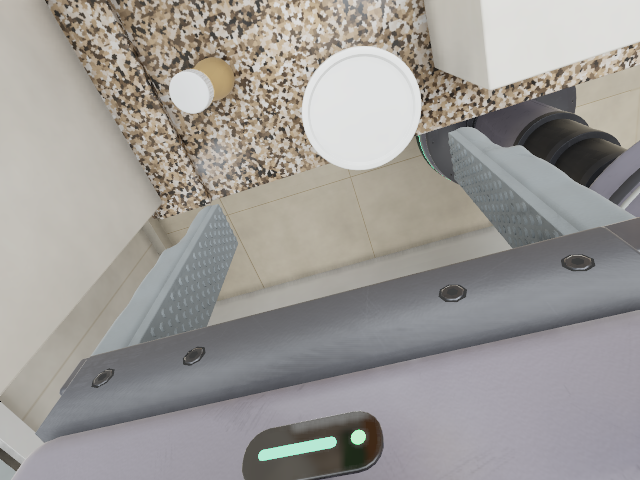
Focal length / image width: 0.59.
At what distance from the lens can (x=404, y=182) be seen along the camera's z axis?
143.8 centimetres

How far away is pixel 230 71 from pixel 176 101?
9.3 cm

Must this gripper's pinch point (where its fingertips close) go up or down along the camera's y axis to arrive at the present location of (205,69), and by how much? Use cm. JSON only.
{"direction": "up", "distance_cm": 13.3}

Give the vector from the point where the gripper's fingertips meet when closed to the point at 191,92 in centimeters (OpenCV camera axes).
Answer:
(-11.5, -10.1, 13.8)

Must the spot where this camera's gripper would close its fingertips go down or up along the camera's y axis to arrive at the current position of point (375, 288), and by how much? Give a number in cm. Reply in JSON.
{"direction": "down", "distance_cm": 3.3}

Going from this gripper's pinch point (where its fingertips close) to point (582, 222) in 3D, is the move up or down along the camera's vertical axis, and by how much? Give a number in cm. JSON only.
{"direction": "down", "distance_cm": 1.9}

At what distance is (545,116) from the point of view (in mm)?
800

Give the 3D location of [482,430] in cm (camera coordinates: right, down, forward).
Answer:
(1.9, 2.2, 4.5)

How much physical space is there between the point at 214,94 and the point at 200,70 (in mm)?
28

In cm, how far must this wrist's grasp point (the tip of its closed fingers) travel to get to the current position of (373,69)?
17.1

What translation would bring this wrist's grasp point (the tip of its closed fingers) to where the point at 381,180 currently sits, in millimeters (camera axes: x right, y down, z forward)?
(223, -199, 1249)

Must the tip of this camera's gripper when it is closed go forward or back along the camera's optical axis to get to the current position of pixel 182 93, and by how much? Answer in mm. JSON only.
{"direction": "forward", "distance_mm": 138}

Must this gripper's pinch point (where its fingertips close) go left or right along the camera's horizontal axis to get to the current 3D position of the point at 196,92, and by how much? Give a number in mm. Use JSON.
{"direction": "left", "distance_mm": 111}

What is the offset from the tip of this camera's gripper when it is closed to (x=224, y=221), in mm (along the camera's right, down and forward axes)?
(-54, 14, 4)

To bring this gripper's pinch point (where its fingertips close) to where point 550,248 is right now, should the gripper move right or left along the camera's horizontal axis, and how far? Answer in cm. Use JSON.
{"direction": "right", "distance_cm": 3.4}

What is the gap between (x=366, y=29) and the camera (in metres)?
0.388

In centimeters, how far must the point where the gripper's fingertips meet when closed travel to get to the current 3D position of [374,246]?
141.0

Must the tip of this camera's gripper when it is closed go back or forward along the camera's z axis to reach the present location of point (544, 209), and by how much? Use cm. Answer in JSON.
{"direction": "back", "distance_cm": 8.6}

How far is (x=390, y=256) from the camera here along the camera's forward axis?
1577 millimetres
